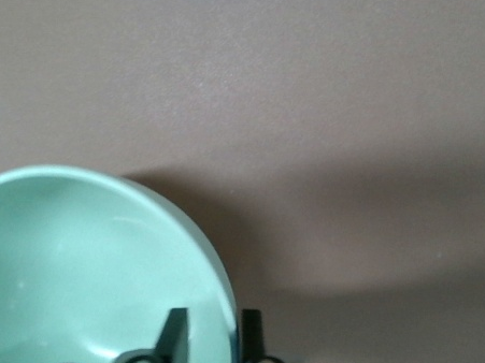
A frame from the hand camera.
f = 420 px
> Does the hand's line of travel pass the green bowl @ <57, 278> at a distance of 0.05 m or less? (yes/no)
No.
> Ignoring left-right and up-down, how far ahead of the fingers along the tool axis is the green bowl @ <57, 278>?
4.4 cm.
